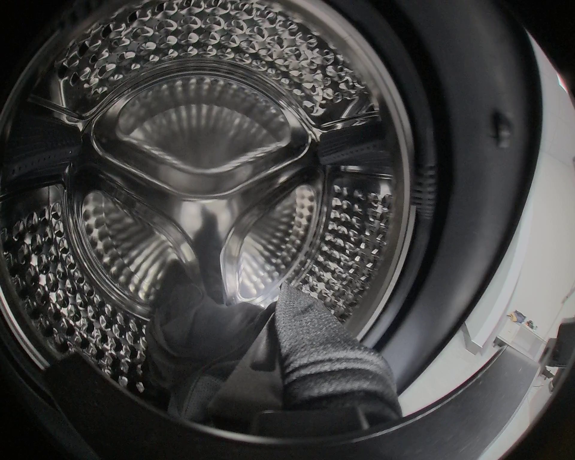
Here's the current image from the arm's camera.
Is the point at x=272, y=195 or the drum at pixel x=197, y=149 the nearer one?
The drum at pixel x=197, y=149, by the look of it.
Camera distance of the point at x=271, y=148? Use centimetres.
I'd say 24.1 cm.
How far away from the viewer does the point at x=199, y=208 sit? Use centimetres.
Maybe 20.2 cm.
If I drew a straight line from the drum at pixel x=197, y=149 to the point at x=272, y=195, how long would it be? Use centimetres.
roughly 13.6 cm
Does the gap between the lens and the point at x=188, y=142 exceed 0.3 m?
No.
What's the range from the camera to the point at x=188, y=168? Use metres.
It's 0.184 m away.
